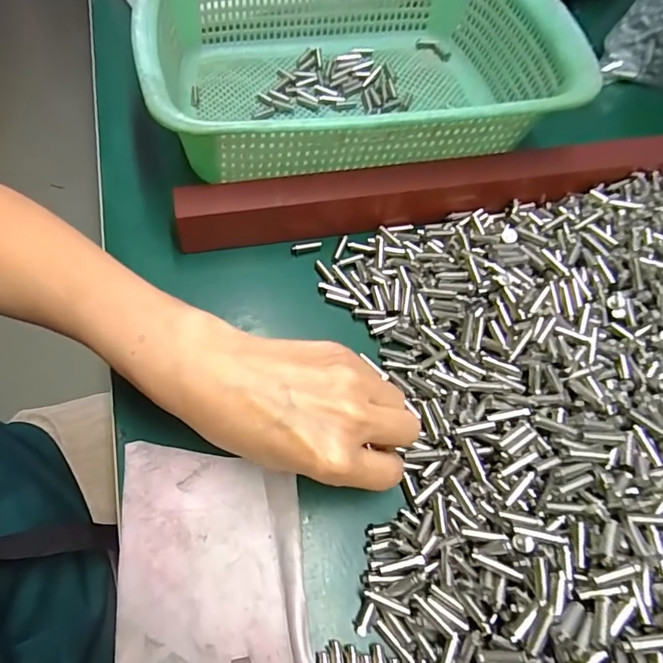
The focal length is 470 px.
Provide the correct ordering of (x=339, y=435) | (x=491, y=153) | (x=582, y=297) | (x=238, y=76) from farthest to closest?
(x=238, y=76) → (x=491, y=153) → (x=582, y=297) → (x=339, y=435)

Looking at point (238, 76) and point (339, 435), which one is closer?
point (339, 435)

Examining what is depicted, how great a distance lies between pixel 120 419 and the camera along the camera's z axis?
247 millimetres

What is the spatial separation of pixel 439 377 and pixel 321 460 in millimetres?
111

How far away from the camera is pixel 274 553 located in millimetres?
234

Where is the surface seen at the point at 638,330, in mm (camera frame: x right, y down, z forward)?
(168, 0, 305)

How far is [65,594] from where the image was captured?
313mm

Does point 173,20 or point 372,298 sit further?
point 173,20

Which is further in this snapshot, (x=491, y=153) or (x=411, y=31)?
(x=411, y=31)

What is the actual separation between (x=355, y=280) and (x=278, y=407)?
13.9 cm

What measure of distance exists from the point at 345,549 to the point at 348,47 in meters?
0.422

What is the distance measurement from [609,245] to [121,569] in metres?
0.335

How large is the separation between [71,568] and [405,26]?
541mm

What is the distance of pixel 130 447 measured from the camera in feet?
0.792

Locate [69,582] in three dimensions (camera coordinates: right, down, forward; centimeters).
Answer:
(-19.4, 18.6, 31.9)

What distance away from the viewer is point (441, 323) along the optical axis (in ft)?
0.994

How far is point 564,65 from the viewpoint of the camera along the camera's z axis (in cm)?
34.4

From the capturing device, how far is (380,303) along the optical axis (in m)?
0.315

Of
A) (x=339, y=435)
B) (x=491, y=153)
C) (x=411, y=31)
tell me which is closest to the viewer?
(x=339, y=435)

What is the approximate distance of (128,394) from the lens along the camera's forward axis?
0.248 metres

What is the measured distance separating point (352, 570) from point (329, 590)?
0.048 feet

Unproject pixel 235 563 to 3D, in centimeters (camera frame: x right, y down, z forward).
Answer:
(-5.0, 11.4, 22.8)

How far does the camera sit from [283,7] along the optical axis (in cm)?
40.9
